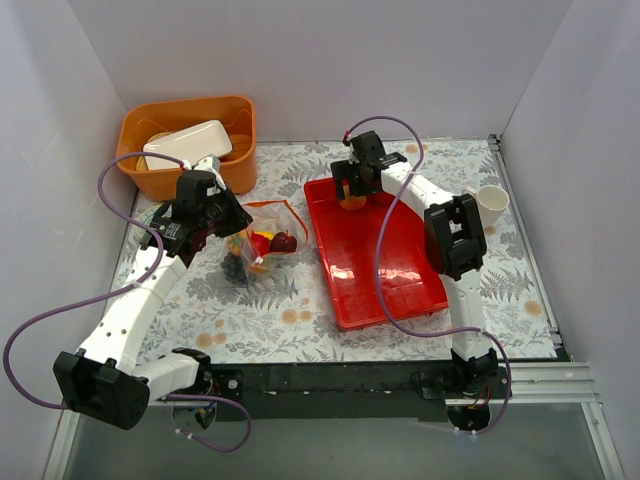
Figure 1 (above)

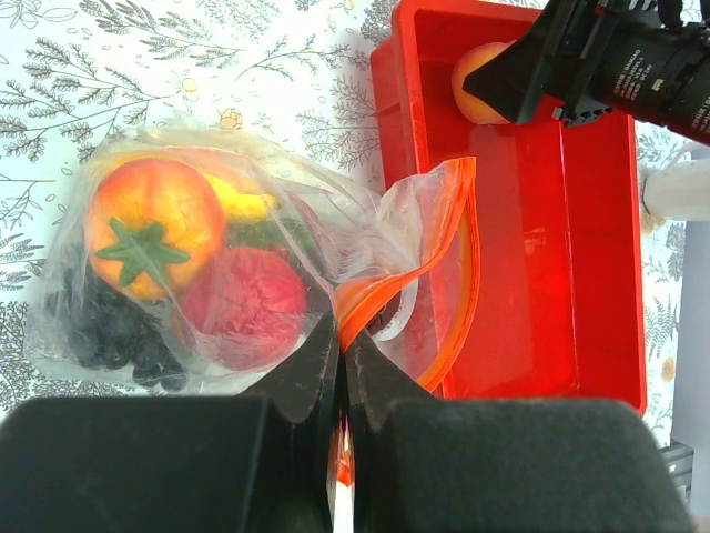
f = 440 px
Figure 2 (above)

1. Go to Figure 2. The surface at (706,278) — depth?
The depth is 676 mm.
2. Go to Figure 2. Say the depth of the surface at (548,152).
The camera is 503 mm from the surface at (548,152).
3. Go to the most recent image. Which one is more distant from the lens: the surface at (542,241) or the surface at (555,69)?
The surface at (542,241) is more distant.
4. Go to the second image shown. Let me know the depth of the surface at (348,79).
The surface at (348,79) sits about 386 mm away.
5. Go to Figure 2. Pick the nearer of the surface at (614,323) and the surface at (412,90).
I'd say the surface at (412,90).
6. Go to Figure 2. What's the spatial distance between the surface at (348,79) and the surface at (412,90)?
They're about 84 mm apart.
